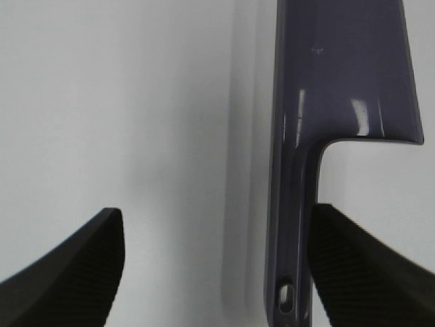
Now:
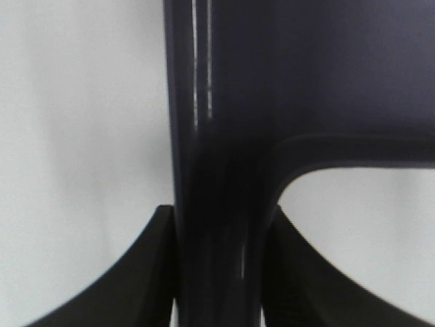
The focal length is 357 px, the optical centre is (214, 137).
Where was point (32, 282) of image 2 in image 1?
[144, 235]
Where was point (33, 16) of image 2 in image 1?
[175, 53]
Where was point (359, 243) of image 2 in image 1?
[373, 221]
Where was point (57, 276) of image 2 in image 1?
[162, 231]
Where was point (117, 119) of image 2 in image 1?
[217, 120]
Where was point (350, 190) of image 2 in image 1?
[365, 182]
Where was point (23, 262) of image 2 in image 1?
[140, 218]
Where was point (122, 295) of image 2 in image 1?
on the gripper
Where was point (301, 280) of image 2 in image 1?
on the gripper
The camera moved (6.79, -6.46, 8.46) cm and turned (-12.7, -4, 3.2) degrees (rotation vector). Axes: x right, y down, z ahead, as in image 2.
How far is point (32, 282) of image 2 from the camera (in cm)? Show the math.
In image 1: (144, 235)
Lens distortion: small
With the camera's turn undone = (144, 235) rotated by (12.7, 4, -3.2) degrees = (175, 156)
Parallax in x = 175 - 32 = 143 px
Pixels from centre = 175 - 214 = -39 px
Depth = (focal length · move right - pixels from centre · move ahead) / parallax = (357 · 6.79 - (-39) · 8.46) / 143 = (2424.03 - (-329.94)) / 143 = 2753.97 / 143 = 19.3 cm
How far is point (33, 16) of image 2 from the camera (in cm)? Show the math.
In image 1: (175, 53)
Lens distortion: small
With the camera's turn undone = (175, 53) rotated by (12.7, 4, -3.2) degrees = (191, -34)
Parallax in x = 191 - 33 = 158 px
Pixels from centre = 191 - 214 = -23 px
Depth = (focal length · move right - pixels from centre · move ahead) / parallax = (357 · 6.79 - (-23) · 8.46) / 158 = (2424.03 - (-194.58)) / 158 = 2618.61 / 158 = 16.6 cm
